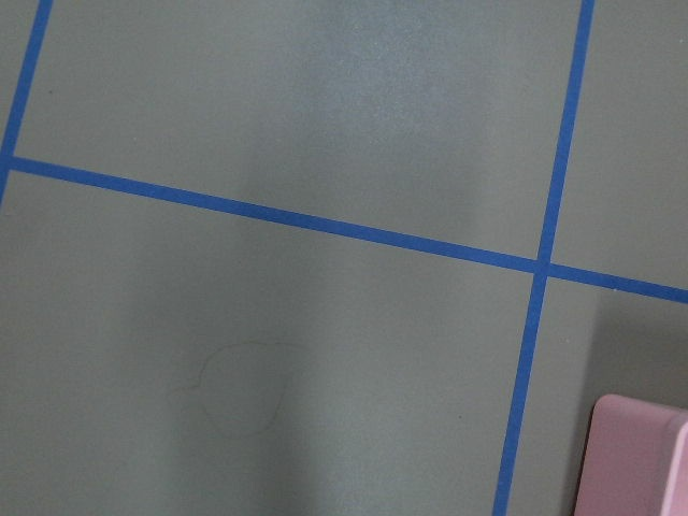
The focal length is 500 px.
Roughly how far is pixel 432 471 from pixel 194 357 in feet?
0.62

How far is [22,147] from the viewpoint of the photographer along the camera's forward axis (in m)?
0.36

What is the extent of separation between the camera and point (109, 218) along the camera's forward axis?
35.8 cm

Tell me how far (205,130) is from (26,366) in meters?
0.21

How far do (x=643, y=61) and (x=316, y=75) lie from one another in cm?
24.7

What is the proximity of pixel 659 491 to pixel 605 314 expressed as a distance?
13.2cm

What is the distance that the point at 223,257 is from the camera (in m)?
0.36

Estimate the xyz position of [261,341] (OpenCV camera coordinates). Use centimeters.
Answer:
(-6.0, 6.1, 35.6)

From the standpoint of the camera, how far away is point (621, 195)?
368 mm

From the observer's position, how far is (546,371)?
1.179 feet

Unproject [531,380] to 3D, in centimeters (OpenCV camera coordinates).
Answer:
(13.4, 8.9, 35.9)

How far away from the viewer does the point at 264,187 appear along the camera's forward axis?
0.36 metres

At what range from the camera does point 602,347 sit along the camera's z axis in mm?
361

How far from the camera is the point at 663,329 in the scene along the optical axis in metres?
0.36

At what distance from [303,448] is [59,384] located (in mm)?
178

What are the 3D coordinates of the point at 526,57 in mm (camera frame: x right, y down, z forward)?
(135, -149, 372)

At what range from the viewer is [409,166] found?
0.36m

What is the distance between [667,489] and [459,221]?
200mm
